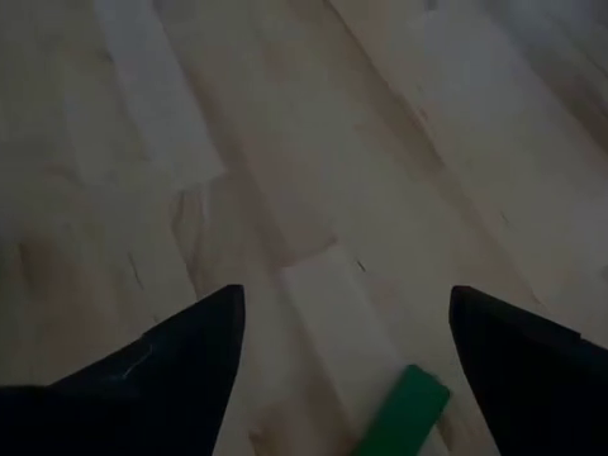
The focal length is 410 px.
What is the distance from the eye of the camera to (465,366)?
97 mm

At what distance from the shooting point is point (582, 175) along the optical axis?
0.277 m

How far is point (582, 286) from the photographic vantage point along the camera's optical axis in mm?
245

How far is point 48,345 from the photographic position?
0.770 ft

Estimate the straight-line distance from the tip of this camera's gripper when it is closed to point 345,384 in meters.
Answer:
0.134

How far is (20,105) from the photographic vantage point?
1.004ft

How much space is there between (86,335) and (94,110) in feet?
0.541

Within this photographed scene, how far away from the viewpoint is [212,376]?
0.081m

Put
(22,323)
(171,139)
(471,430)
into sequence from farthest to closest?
(171,139) → (22,323) → (471,430)

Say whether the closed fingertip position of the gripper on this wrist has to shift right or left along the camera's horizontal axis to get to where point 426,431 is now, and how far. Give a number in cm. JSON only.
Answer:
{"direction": "right", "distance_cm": 4.9}

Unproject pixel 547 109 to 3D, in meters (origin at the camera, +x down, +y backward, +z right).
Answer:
(-0.088, -0.300, 0.181)

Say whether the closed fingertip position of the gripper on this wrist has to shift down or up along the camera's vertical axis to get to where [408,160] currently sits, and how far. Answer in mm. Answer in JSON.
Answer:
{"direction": "up", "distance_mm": 66}

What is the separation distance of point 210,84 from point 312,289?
0.580ft

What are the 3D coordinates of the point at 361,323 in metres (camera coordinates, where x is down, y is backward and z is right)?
(0.056, -0.238, 0.034)

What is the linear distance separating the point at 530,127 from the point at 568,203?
0.206 feet

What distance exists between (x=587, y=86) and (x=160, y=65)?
329 millimetres

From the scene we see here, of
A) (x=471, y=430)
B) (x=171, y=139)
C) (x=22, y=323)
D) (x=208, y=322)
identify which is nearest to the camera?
(x=208, y=322)

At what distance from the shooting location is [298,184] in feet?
0.905

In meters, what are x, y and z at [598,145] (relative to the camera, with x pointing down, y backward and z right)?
(-0.059, -0.287, 0.209)

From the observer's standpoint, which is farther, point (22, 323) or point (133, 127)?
point (133, 127)

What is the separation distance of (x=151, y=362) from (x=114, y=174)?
0.811 ft

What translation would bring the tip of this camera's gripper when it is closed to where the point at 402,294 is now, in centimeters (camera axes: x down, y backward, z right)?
(2.1, -13.6, 4.7)

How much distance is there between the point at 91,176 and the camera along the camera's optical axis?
280 millimetres

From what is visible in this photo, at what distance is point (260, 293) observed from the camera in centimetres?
24.6

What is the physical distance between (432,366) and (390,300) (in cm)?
4.3
